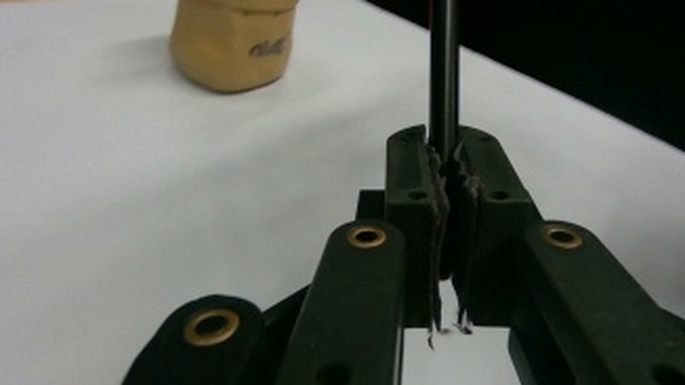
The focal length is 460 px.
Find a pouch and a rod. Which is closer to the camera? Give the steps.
Pouch: at (234, 26), depth ≈ 28.9 cm
Rod: at (444, 26), depth ≈ 10.3 cm
Depths: 10.3 < 28.9
Closer to the camera: rod
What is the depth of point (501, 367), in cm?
19.8
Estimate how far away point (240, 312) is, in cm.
6.1
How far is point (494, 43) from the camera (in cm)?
74.2
